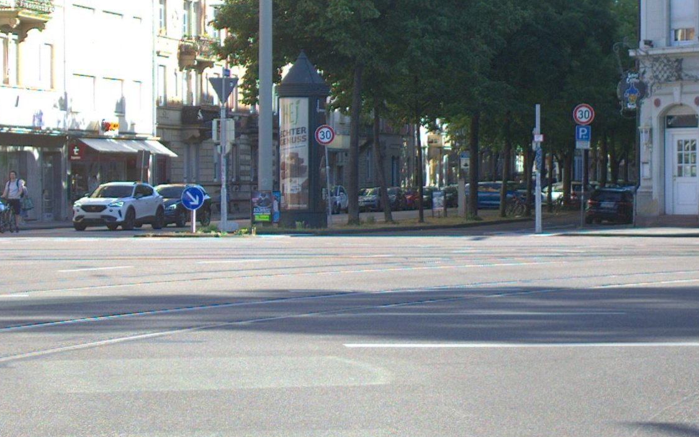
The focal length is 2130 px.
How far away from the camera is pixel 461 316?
65.9ft

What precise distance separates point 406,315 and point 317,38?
51.7m

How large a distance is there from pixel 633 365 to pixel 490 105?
63675 mm

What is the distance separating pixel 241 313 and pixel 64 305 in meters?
2.04

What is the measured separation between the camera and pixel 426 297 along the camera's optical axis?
2288 centimetres

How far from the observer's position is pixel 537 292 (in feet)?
77.7

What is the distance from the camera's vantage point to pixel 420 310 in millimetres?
20727

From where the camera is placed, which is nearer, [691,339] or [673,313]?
[691,339]

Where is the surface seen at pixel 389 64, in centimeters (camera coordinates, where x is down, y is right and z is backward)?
(-512, 135, -7128)

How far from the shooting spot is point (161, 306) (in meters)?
21.2

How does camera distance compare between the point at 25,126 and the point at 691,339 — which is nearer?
the point at 691,339

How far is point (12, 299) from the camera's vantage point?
73.1 ft

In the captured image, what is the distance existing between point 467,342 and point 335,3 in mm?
50190

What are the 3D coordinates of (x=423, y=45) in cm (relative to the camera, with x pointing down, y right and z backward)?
(-585, 252, -7251)

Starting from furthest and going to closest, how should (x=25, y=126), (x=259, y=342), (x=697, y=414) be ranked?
(x=25, y=126) > (x=259, y=342) > (x=697, y=414)

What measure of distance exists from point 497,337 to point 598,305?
377cm

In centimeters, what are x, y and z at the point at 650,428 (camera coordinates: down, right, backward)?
(118, 170, -1216)

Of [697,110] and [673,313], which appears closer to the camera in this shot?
[673,313]

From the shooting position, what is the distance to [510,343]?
1745cm

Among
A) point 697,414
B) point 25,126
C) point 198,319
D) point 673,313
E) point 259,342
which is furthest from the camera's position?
point 25,126

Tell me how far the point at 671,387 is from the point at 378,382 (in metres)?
1.95

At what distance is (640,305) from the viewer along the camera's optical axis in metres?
21.7

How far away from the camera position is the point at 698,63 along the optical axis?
59077mm
